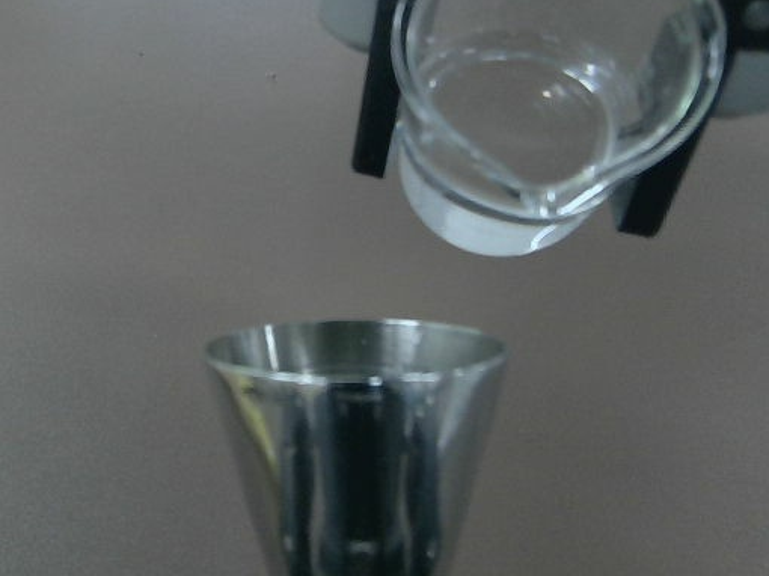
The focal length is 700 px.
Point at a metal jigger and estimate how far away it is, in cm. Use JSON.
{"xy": [358, 421], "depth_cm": 9.1}
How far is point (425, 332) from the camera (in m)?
0.129
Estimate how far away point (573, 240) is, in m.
0.357
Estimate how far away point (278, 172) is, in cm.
39.6
